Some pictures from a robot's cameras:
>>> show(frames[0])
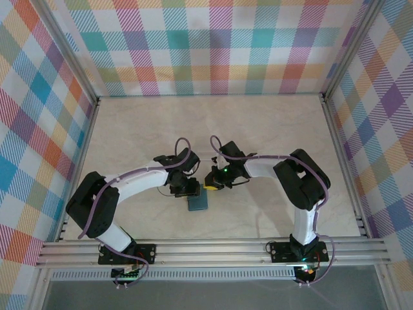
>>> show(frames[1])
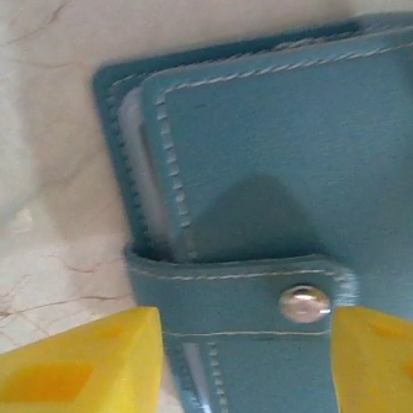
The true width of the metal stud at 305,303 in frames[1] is 1.1cm.
